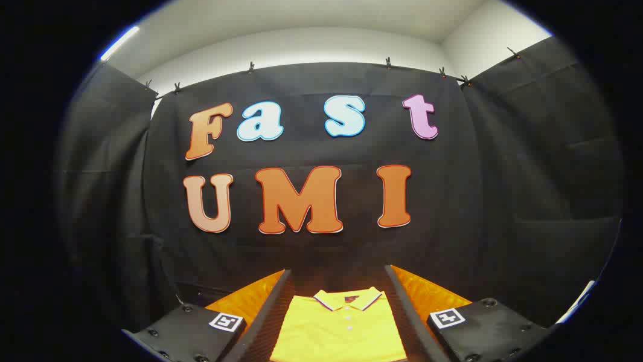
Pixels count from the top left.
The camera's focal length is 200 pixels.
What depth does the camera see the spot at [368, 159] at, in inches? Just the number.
33.8

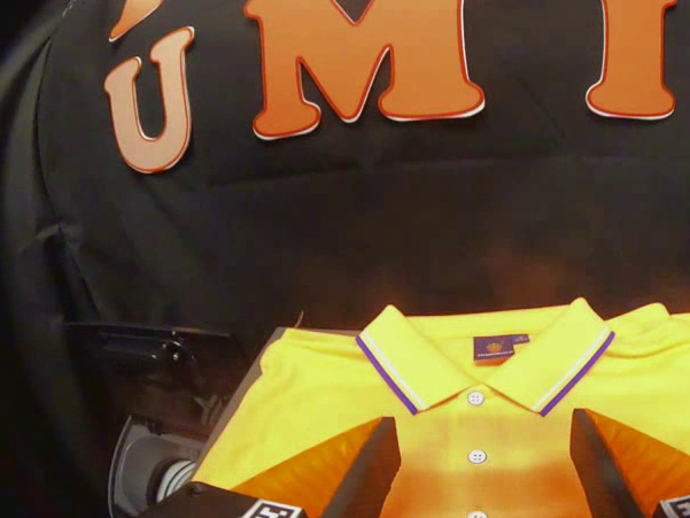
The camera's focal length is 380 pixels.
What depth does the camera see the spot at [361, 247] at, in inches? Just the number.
25.3

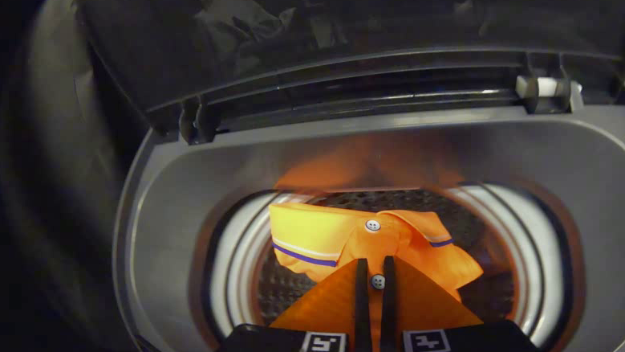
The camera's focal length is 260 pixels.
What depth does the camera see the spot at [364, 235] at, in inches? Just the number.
5.7

